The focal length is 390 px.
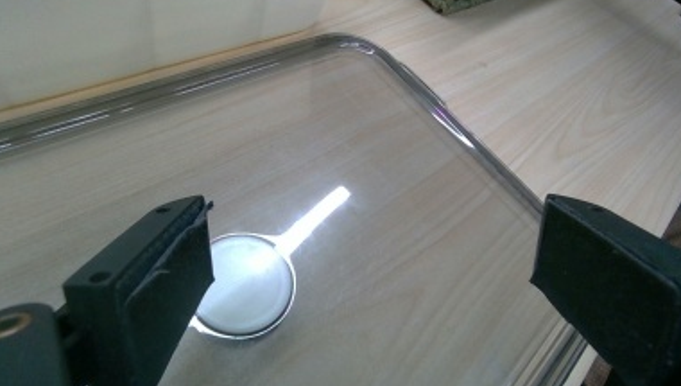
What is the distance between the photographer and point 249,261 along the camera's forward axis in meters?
0.143

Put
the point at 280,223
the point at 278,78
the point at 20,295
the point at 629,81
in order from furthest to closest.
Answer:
the point at 629,81
the point at 278,78
the point at 280,223
the point at 20,295

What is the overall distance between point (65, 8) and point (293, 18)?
0.113m

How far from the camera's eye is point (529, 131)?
24.5 cm

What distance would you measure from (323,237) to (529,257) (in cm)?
10.3

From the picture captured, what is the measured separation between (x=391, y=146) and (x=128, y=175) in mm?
123

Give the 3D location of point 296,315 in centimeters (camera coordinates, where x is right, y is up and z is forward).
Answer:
(-1.6, -4.5, 14.4)

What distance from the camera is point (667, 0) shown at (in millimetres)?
460

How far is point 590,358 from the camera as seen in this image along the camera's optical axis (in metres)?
0.165

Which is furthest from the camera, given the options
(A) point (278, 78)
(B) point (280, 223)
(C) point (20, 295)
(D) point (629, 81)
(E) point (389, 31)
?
(D) point (629, 81)

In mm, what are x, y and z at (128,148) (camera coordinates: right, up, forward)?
(-88, 19, 160)

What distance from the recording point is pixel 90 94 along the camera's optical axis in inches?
6.53

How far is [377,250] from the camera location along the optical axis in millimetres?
168

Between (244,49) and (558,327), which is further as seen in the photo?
(244,49)

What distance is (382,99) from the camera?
22.1 centimetres

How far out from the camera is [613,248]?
0.070 m

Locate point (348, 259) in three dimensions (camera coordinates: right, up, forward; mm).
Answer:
(3, -28, 162)

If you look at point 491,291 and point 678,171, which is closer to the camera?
point 491,291

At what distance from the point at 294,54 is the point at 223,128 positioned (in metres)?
0.068

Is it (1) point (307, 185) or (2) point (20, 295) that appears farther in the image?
(1) point (307, 185)

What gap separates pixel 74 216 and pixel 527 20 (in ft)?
1.161

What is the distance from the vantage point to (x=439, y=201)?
193 millimetres

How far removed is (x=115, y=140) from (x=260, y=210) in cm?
6.7
